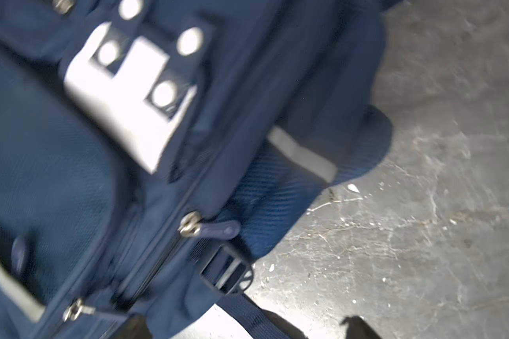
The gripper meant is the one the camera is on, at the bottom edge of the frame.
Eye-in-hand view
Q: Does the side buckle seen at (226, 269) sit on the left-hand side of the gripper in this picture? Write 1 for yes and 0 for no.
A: 1
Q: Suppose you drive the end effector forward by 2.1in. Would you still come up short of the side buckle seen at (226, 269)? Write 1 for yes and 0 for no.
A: 1
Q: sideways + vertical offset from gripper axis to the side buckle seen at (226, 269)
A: left 0.7in, down 1.9in
